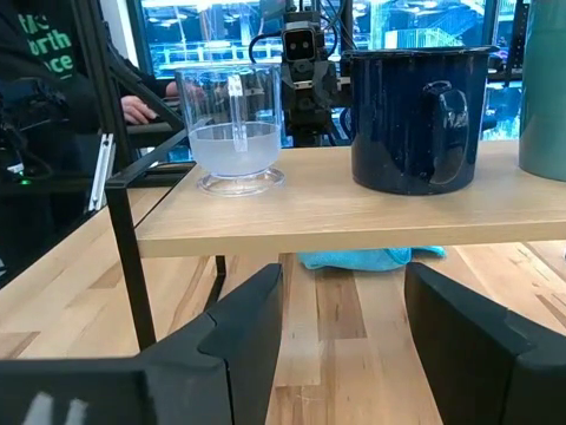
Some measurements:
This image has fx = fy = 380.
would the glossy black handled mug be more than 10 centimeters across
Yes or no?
no
